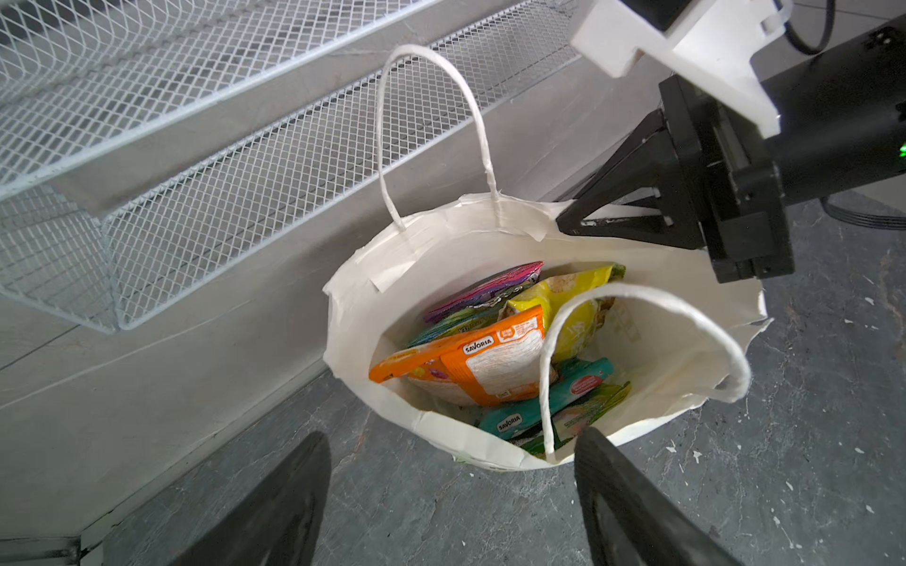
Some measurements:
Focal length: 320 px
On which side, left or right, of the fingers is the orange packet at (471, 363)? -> right
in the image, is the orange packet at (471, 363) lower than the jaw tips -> no
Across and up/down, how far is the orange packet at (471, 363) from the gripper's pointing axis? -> 1.3 centimetres right, 6.8 centimetres down
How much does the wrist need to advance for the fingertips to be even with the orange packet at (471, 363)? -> 11.0 centimetres
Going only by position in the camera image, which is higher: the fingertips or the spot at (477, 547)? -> the fingertips
